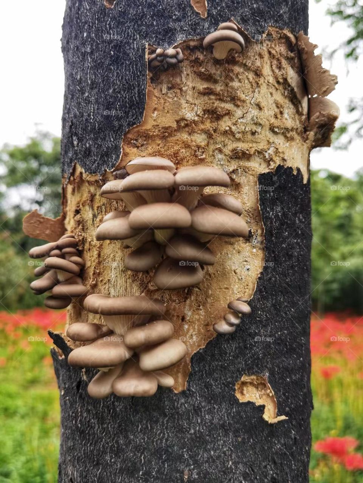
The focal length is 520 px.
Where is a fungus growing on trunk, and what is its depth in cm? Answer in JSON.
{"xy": [59, 272], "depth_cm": 51.5}
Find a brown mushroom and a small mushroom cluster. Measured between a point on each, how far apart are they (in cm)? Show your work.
Brown mushroom: at (124, 310), depth ≈ 42.8 cm
Small mushroom cluster: at (171, 219), depth ≈ 40.5 cm
Gap across the image ≈ 8.4 cm
Depth gap = 42.8 - 40.5 = 2.3 cm
Straight-line distance = √(gap across the image² + depth gap²) = √(8.4² + 2.3²) = 8.7 cm
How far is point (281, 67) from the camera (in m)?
0.51
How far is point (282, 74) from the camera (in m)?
0.51
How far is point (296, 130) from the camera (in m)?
0.52
